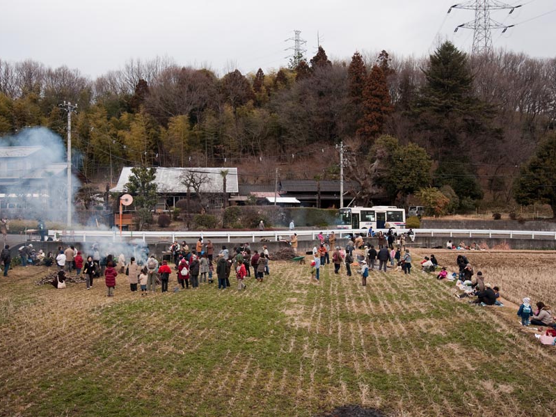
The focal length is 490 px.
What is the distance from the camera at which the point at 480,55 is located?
7054cm

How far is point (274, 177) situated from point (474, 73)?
1217 inches

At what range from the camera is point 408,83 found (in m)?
67.7

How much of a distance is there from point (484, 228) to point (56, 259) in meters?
35.1

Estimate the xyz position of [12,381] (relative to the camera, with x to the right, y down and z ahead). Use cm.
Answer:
(-498, 325, 909)

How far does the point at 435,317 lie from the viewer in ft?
47.5

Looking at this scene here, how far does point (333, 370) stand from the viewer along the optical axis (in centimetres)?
1013

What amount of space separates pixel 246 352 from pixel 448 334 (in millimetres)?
5445

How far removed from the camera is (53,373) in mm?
9554

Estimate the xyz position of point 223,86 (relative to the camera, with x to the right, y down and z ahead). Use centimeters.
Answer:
(-870, -1927, 7684)

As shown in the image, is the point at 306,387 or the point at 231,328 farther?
the point at 231,328

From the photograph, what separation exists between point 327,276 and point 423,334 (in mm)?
9420

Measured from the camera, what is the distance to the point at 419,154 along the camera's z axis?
166 ft

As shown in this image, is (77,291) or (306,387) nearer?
(306,387)

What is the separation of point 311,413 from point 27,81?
2485 inches

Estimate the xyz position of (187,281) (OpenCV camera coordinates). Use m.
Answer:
(-3.55, 2.87, 19.07)

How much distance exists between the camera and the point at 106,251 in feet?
76.8

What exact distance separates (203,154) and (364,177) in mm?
26445

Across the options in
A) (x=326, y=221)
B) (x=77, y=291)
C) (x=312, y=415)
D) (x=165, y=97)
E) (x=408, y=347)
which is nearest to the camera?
(x=312, y=415)

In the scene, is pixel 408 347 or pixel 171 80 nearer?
pixel 408 347

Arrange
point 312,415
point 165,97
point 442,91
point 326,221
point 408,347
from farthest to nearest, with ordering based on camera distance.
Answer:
point 165,97 → point 442,91 → point 326,221 → point 408,347 → point 312,415

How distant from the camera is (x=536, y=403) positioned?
8626 millimetres

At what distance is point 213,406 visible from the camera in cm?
839
